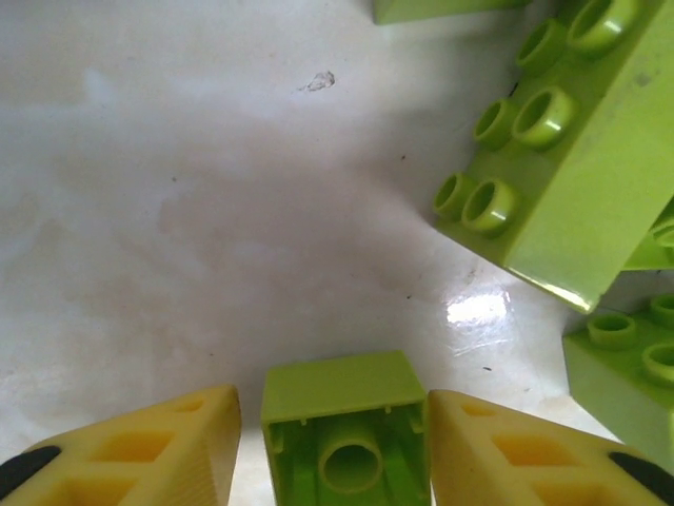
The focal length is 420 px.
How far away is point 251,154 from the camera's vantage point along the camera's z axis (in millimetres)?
86

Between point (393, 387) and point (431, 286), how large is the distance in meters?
0.027

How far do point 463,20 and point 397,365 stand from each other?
0.239ft

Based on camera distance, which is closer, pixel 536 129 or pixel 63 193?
pixel 536 129

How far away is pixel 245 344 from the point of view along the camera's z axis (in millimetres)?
97

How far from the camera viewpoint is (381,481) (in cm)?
8.6

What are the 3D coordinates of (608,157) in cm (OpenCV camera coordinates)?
(4.1, -1.5, 6.0)

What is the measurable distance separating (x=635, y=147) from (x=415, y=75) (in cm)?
4.3

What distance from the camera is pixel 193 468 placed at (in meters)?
0.065

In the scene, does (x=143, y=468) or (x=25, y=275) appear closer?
(x=143, y=468)

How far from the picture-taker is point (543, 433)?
70 mm

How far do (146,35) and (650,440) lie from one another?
12.7cm

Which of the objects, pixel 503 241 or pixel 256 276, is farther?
pixel 256 276

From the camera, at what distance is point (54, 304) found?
9.1 cm

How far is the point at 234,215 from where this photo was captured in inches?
3.52

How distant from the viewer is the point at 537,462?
7.2 cm

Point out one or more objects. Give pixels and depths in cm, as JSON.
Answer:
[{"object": "lime green brick", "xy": [342, 423], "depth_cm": 8.2}]

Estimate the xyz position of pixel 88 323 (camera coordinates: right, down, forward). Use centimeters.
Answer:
(-5.4, 1.5, 9.3)
